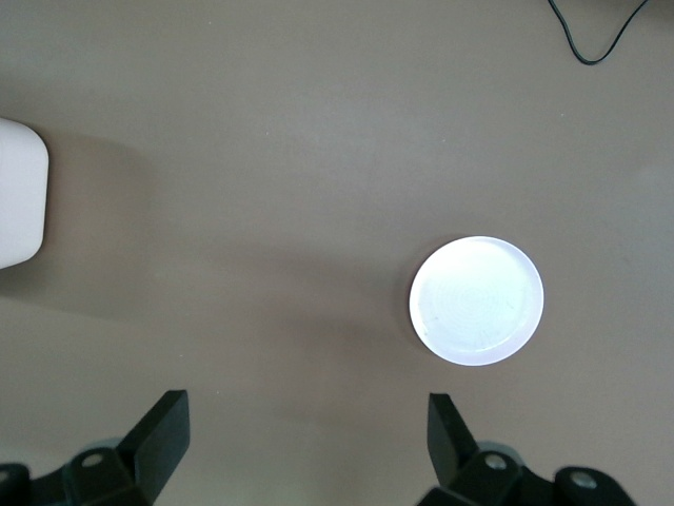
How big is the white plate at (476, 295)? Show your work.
Real size ~ 18.8 cm
Opposite edges: (410, 300), (542, 300)
Size in pixels = 542 - 410 = 132 px
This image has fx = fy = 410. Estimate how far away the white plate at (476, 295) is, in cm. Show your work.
Depth = focal length * real size / size in pixels = 410 * 18.8 / 132 = 58.4 cm
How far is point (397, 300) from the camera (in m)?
0.592
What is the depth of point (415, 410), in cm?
61.7
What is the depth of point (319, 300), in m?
0.596
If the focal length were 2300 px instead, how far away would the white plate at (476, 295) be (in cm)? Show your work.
Depth = focal length * real size / size in pixels = 2300 * 18.8 / 132 = 327.6 cm
